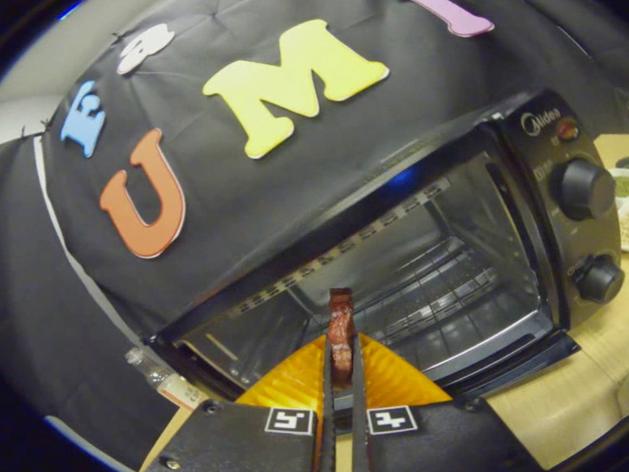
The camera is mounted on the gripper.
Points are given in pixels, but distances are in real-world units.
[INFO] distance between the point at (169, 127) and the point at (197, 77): 17 cm
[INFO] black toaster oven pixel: (539, 206)
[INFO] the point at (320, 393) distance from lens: 8 cm
